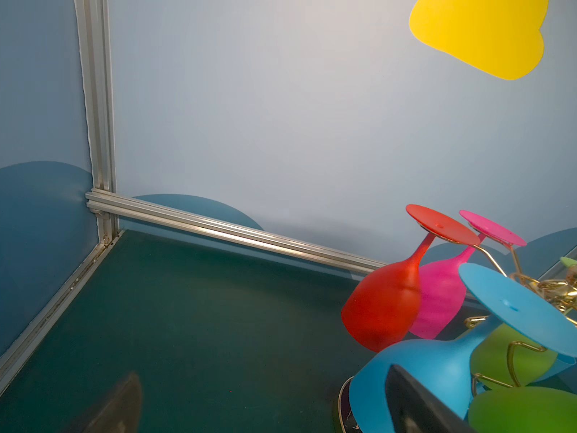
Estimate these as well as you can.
From where this photo was taken, how far away is the surface at (128, 250) (cm)? Round it. Write numbers in words.
Forty-seven centimetres
which one closer to camera, the surface at (446, 126) or the surface at (377, 60)?
The surface at (377, 60)
What's the depth of the surface at (410, 390) in this frame (cm)? Round it. Write numbers in words.
Eight centimetres
